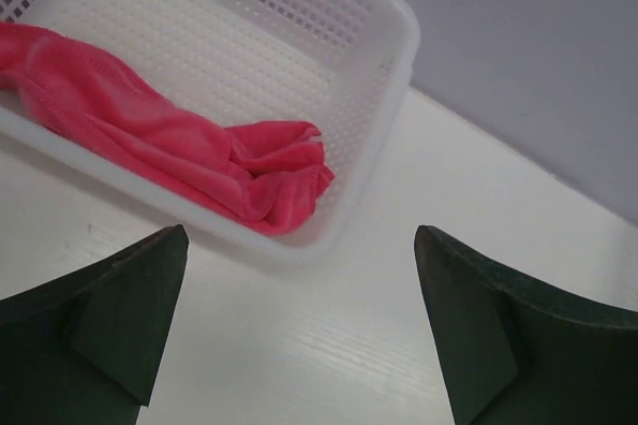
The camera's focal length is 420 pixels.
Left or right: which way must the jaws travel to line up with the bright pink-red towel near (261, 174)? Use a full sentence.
The side of the gripper that the bright pink-red towel near (261, 174) is on is the left.
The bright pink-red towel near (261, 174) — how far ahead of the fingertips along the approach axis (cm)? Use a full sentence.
Only counting the approach direction, the bright pink-red towel near (261, 174) is forward of the fingertip plane by 15.6 centimeters.
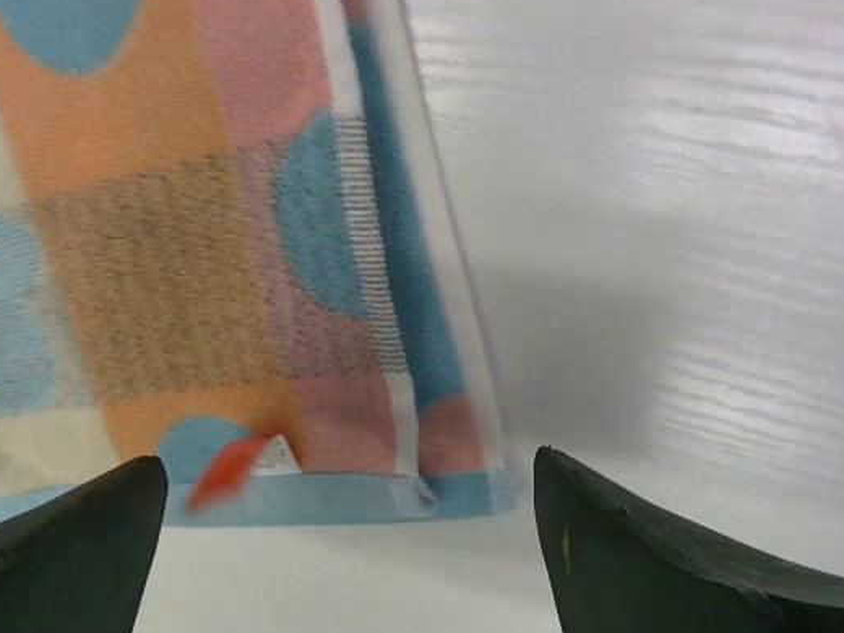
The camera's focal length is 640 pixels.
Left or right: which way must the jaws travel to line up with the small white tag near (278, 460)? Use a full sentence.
The side of the gripper that the small white tag near (278, 460) is on is the left.
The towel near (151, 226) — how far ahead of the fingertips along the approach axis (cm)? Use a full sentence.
Only counting the approach direction, the towel near (151, 226) is forward of the fingertip plane by 6.3 centimeters.
